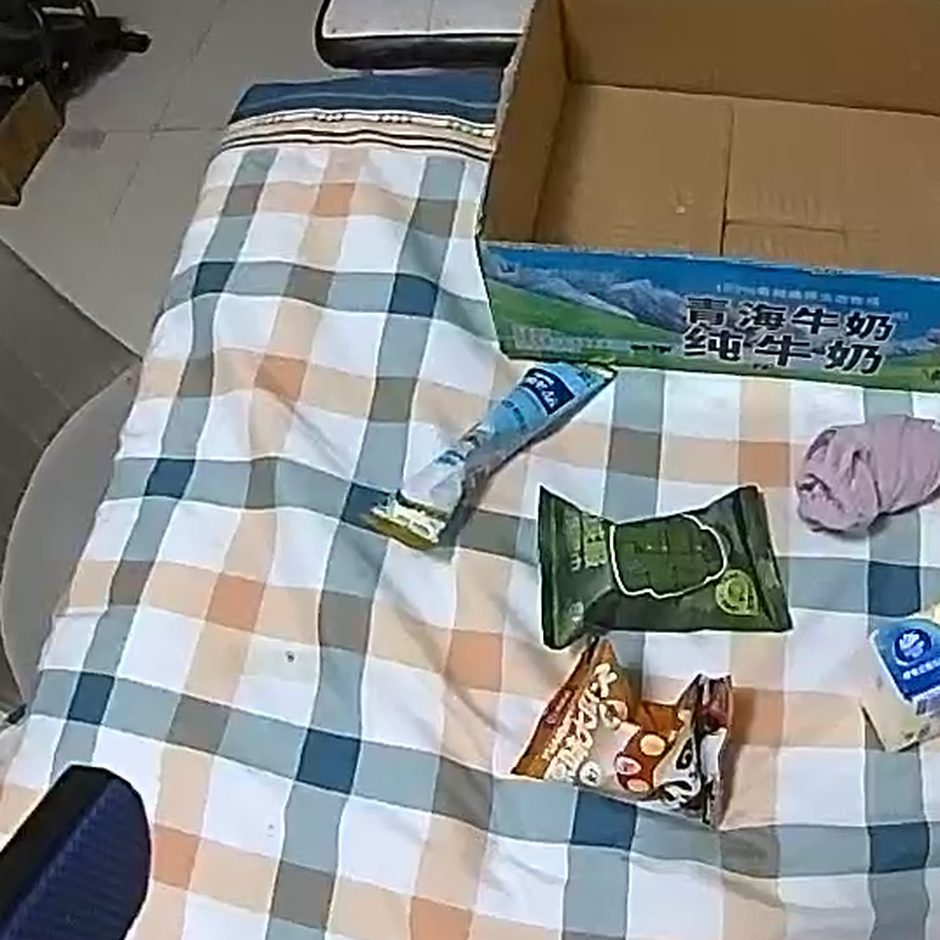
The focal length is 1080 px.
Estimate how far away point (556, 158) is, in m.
0.653
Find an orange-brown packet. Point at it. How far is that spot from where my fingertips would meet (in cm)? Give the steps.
Where the fingertips would meet: pixel (602, 739), depth ≈ 13.1 cm
Orange-brown packet: pixel (622, 736), depth ≈ 48.2 cm
Ahead = object depth − fingertip depth = 48.2 − 13.1 = 35.1 cm
Right of the fingertips ≈ 0.9 cm
Down from the fingertips ≈ 9.2 cm
Total distance = √(ahead² + right² + down²) = √(35.1² + 0.9² + 9.2²) = 36.3 cm
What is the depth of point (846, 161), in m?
0.648
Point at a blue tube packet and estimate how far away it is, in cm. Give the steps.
Position in the image: (484, 453)
Edge pixels: (395, 540), (591, 368)
Size in the image = √((591 − 395)² + (540 − 368)²) = 261 px
Actual size ≈ 13.8 cm
Depth = focal length × actual size ÷ size in the image = 1080 × 13.8 ÷ 261 = 57.1 cm
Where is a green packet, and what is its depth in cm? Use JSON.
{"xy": [657, 563], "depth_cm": 52.9}
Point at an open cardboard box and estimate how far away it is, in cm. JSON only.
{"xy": [788, 172], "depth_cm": 64.4}
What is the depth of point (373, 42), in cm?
114.1
